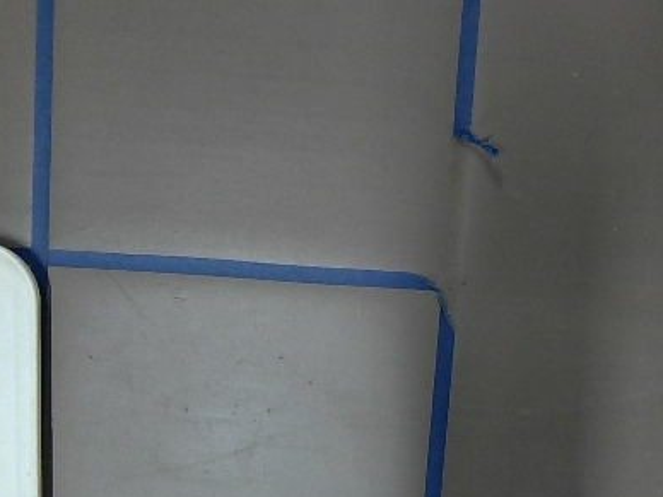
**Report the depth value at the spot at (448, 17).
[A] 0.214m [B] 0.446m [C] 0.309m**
B

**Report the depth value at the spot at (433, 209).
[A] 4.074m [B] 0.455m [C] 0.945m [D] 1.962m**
B

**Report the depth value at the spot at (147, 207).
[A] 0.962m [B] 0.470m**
B

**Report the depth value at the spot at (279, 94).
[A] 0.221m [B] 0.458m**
B

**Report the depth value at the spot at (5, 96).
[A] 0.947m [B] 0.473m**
B

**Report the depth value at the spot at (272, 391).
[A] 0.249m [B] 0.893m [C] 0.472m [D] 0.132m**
C

